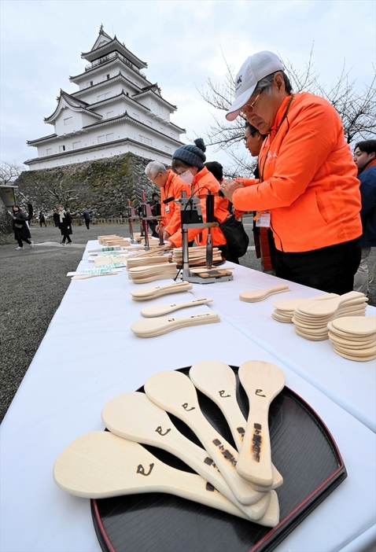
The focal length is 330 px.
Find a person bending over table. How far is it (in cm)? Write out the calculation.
Position in the image: (298, 178)
Edges: (260, 53), (333, 292)
Size in pixels = √((333 − 260)² + (292 − 53)²) = 250 px
Real size ≈ 95.0 cm
Depth = focal length × real size ÷ size in pixels = 330 × 95.0 ÷ 250 = 125.4 cm
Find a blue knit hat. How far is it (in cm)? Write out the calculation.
Position in the image: (192, 153)
Edges: (172, 156), (205, 150)
Size in pixels = √((205 − 172)² + (156 − 150)²) = 34 px
Real size ≈ 21.8 cm
Depth = focal length × real size ÷ size in pixels = 330 × 21.8 ÷ 34 = 211.6 cm
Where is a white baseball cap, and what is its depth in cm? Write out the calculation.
Position in the image: (252, 79)
Edges: (226, 118), (270, 52)
Size in pixels = √((270 − 226)² + (118 − 52)²) = 79 px
Real size ≈ 30.2 cm
Depth = focal length × real size ÷ size in pixels = 330 × 30.2 ÷ 79 = 126.2 cm
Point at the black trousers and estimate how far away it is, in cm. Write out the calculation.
Position in the image: (322, 266)
Edges: (275, 270), (359, 264)
Size in pixels = √((359 − 275)² + (270 − 264)²) = 84 px
Real size ≈ 34.5 cm
Depth = focal length × real size ÷ size in pixels = 330 × 34.5 ÷ 84 = 135.5 cm
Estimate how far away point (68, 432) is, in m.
0.665
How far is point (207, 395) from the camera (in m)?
0.665
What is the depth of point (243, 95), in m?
1.289
